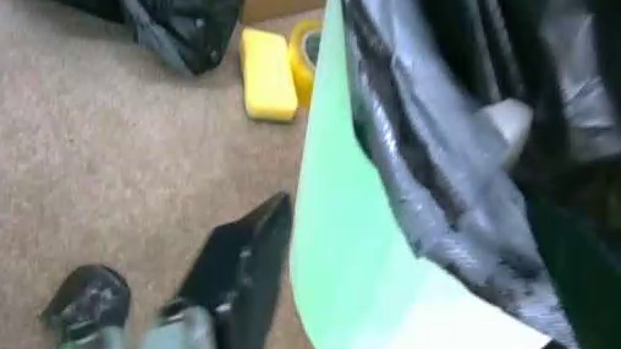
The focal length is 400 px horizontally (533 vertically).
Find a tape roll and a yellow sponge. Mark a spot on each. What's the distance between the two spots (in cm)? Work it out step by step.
Tape roll: at (304, 39), depth ≈ 60.5 cm
Yellow sponge: at (269, 88), depth ≈ 55.3 cm
Offset in the image plane ≈ 7.9 cm
Depth offset = 60.5 − 55.3 = 5.2 cm
Total distance = √(offset in the image plane² + depth offset²) = √(7.9² + 5.2²) = 9.5 cm
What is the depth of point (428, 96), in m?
0.122
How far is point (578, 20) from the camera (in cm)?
11.7
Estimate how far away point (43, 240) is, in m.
0.375
